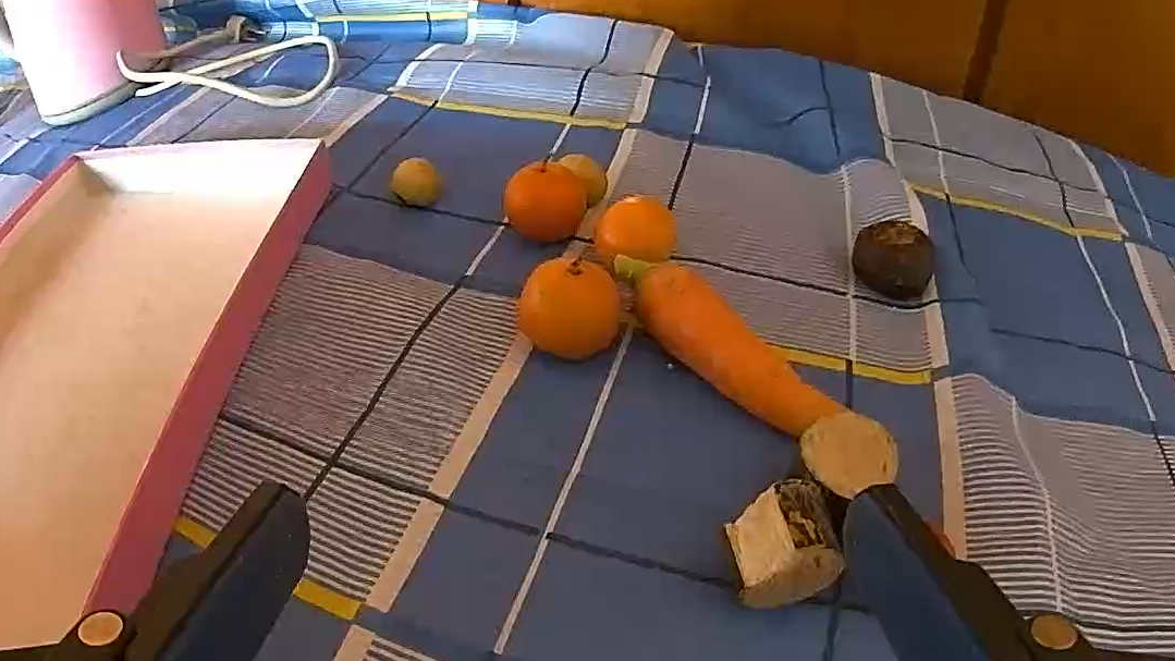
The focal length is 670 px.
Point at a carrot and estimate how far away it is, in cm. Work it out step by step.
Pixel: (676, 304)
Edge pixels: (694, 372), (742, 320)
Apparent span = sqrt((742 - 694)^2 + (372 - 320)^2) = 71 px
True span: about 2.7 cm
Depth = focal length * true span / apparent span = 670 * 2.7 / 71 = 25.5 cm
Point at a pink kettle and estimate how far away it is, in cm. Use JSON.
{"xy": [65, 0], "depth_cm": 40.0}
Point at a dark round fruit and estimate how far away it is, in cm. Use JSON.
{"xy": [894, 255], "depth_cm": 28.6}
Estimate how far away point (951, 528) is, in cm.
19.5
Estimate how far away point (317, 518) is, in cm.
20.0
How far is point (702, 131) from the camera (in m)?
0.40
